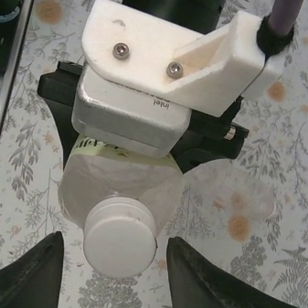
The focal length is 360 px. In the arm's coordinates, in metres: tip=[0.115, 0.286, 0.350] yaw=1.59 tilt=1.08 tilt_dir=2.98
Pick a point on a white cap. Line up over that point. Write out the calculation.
White cap: pixel (119, 238)
Where the gripper would land: (114, 244)
Offset right in the picture ≈ -0.002 m
Offset up in the picture ≈ 0.002 m
Picture right, in the arm's axes = (cos(yaw), sin(yaw)) = (cos(1.59), sin(1.59)) = (-0.019, 1.000)
Picture up, in the arm's axes = (-sin(yaw), cos(yaw)) = (-1.000, -0.019)
Move = offset right × picture right + offset up × picture up = -0.002 × (-0.019, 1.000) + 0.002 × (-1.000, -0.019) = (-0.002, -0.002) m
Target = tip + move = (0.115, 0.286) + (-0.002, -0.002) = (0.113, 0.284) m
Length of the move = √((-0.002)² + (-0.002)²) = 0.003 m
Already lined up (within 0.02 m)? 0.003 < 0.02, so yes
